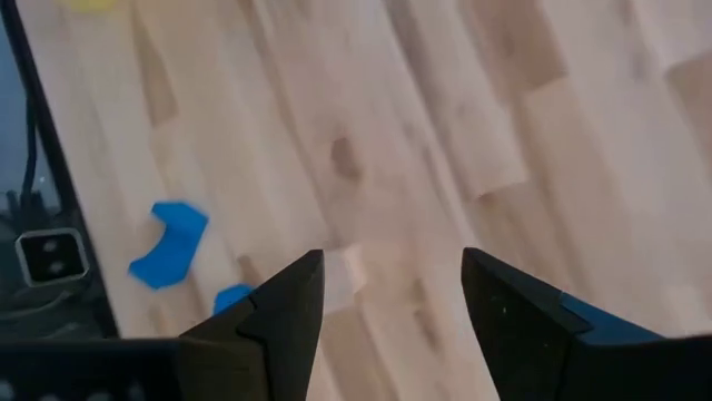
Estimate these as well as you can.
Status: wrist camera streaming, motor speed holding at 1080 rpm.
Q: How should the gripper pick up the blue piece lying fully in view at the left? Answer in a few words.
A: Grip gently across its narrow middle.
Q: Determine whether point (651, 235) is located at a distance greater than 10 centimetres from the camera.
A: Yep
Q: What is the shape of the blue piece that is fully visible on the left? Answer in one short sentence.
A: It is a chunky, angular C shape with a notch in one side.
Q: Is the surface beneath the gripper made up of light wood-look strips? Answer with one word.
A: Yes
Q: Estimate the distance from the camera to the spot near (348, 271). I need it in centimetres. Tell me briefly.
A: Somewhere near 23.0 centimetres.
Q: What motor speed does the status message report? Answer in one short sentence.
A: The motor speed is 1080 rpm.
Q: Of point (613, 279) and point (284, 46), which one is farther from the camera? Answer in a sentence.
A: It's point (284, 46).
